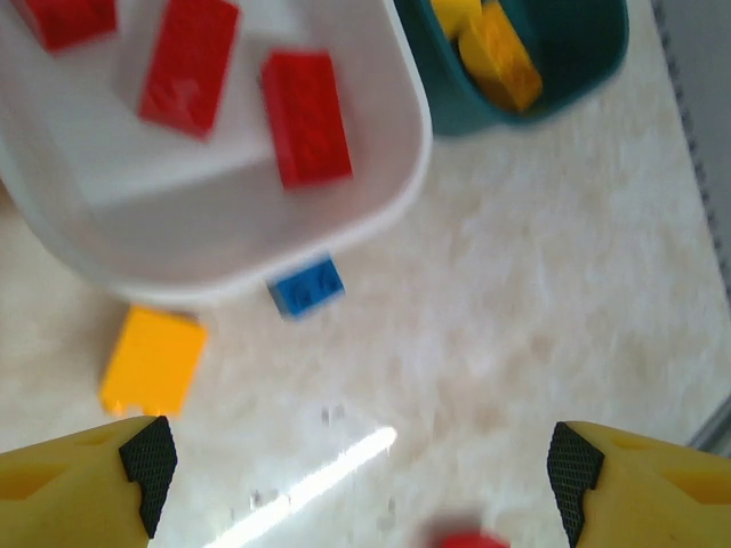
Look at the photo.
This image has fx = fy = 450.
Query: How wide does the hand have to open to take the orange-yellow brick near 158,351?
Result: 3.1 cm
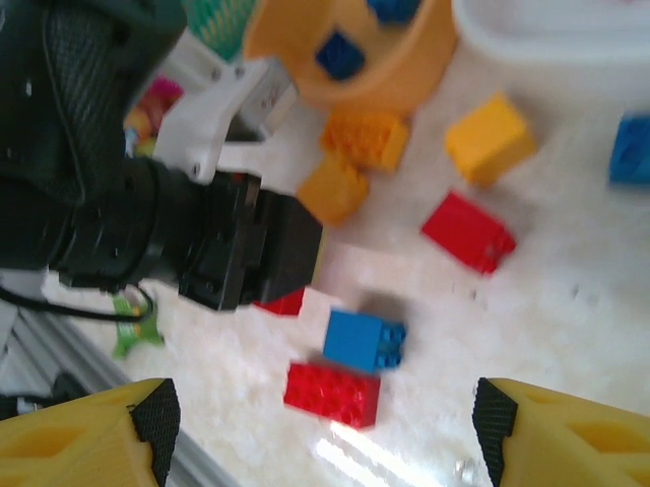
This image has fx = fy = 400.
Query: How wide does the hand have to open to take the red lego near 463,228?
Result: 2.8 cm
